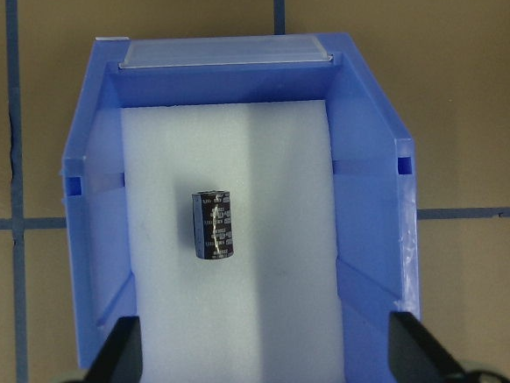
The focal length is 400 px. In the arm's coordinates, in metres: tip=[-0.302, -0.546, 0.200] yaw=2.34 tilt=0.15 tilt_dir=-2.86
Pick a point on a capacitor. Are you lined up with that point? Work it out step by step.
Capacitor: at (210, 205)
Going straight down, the gripper lands at: (233, 253)
Offset right in the image ≈ -0.018 m
Offset up in the image ≈ 0.039 m
Image right, in the arm's axes = (cos(yaw), sin(yaw)) = (cos(2.34), sin(2.34)) = (-0.696, 0.718)
Image up, in the arm's axes = (-sin(yaw), cos(yaw)) = (-0.718, -0.696)
Move = offset right · image right + offset up · image up = -0.018 · (-0.696, 0.718) + 0.039 · (-0.718, -0.696) = (-0.015, -0.040) m
Goal = tip + move = (-0.302, -0.546) + (-0.015, -0.040) = (-0.317, -0.586) m
Distance to move = √((-0.015)² + (-0.040)²) = 0.043 m
Lined up (within 0.02 m)? 0.043 ≥ 0.02, so no
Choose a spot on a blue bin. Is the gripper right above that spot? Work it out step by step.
Blue bin: at (320, 67)
Going straight down, the gripper lands at: (233, 253)
Offset right in the image ≈ 0.068 m
Offset up in the image ≈ 0.145 m
Image right, in the arm's axes = (cos(yaw), sin(yaw)) = (cos(2.34), sin(2.34)) = (-0.696, 0.718)
Image up, in the arm's axes = (-sin(yaw), cos(yaw)) = (-0.718, -0.696)
Move = offset right · image right + offset up · image up = 0.068 · (-0.696, 0.718) + 0.145 · (-0.718, -0.696) = (-0.151, -0.052) m
Goal = tip + move = (-0.302, -0.546) + (-0.151, -0.052) = (-0.453, -0.598) m
Distance to move = √((-0.151)² + (-0.052)²) = 0.160 m
Lined up (within 0.02 m)? 0.160 ≥ 0.02, so no
